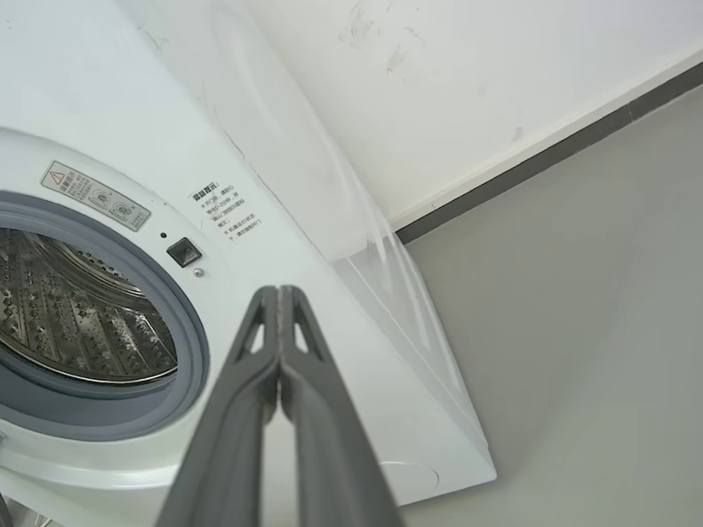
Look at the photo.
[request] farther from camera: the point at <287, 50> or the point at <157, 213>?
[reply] the point at <287, 50>
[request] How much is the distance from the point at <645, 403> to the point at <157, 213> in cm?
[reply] 58.7 cm
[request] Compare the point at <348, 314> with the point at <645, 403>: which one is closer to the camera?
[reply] the point at <348, 314>
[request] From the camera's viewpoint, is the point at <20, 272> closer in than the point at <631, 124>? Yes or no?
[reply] yes
